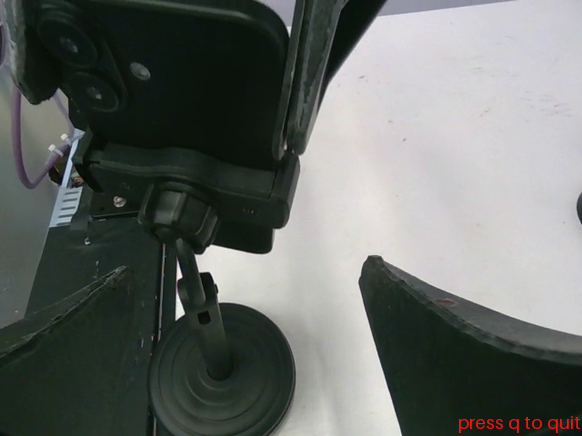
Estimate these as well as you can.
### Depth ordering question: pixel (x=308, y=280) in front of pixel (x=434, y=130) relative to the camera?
yes

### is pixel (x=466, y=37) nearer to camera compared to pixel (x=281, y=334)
no

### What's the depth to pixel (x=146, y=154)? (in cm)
around 13.9 centimetres

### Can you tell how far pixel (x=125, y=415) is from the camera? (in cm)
around 30.0 centimetres

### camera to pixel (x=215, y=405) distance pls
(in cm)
around 28.1 centimetres

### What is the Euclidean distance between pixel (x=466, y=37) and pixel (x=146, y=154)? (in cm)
around 64.0 centimetres

